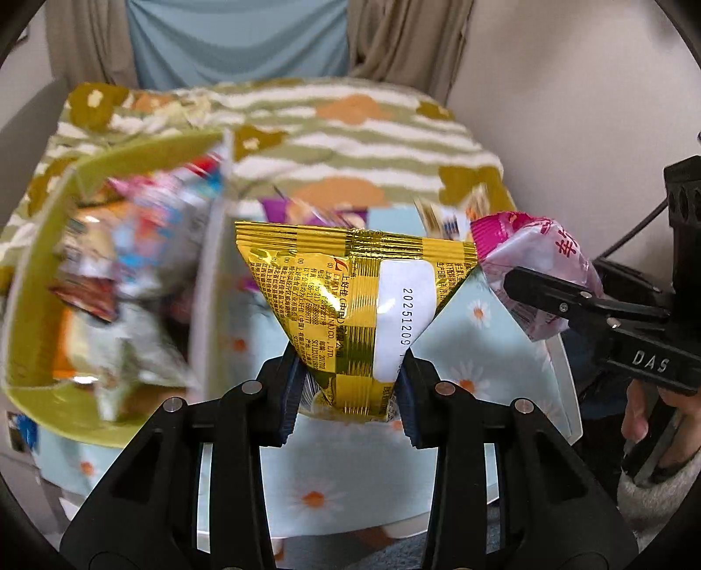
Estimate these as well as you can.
Question: Estimate how far from the lens the point at (x=427, y=176) is.
Answer: approximately 731mm

Question: Which object, the point at (x=559, y=165) or the point at (x=390, y=331), has more distance to the camera?
Answer: the point at (x=559, y=165)

Question: Compare the depth of the point at (x=362, y=199) and the point at (x=330, y=57); which is closer to the camera?
Answer: the point at (x=362, y=199)

